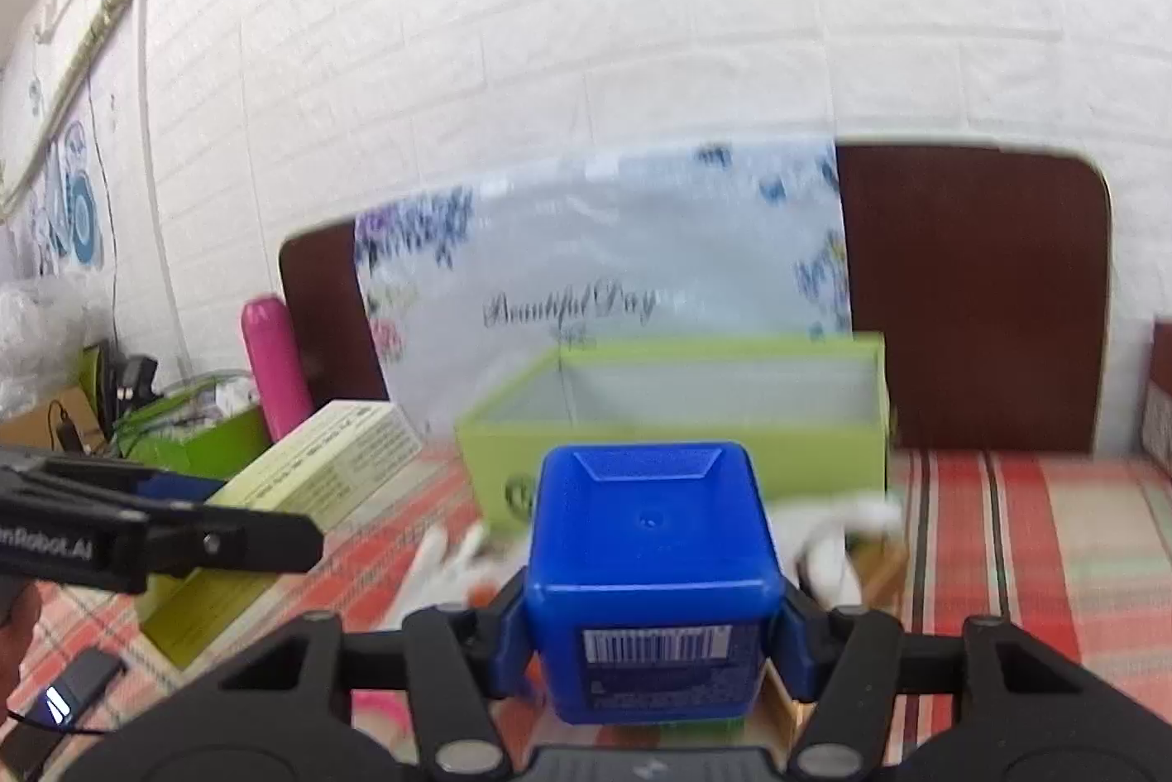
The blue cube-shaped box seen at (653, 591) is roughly 4.8 centimeters across.
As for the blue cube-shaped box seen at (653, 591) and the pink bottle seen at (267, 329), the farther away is the pink bottle.
